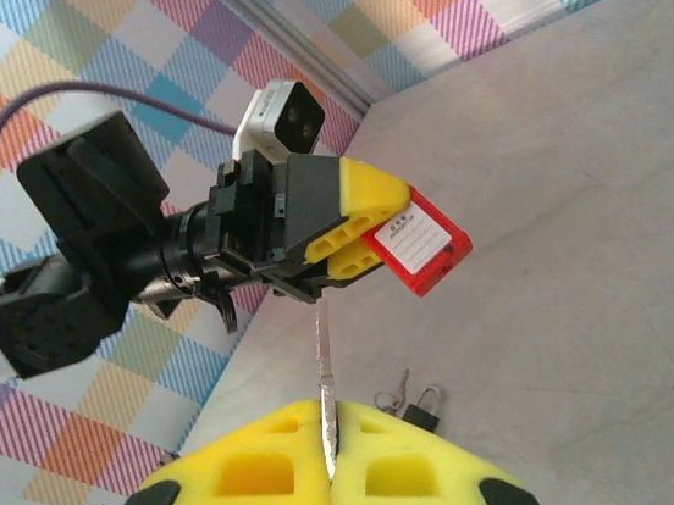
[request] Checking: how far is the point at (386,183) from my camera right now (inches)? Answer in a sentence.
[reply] In camera coordinates, the point at (386,183) has a depth of 9.7 in.
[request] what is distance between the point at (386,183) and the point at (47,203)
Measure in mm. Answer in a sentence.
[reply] The point at (386,183) and the point at (47,203) sit about 196 mm from each other.
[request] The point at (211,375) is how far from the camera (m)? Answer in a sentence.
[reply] The z-distance from the camera to the point at (211,375) is 0.813 m.
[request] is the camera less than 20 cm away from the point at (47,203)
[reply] no
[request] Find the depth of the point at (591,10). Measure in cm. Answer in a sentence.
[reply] The depth of the point at (591,10) is 54.6 cm.
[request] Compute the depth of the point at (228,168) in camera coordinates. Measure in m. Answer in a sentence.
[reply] Looking through the camera, the point at (228,168) is about 0.262 m away.
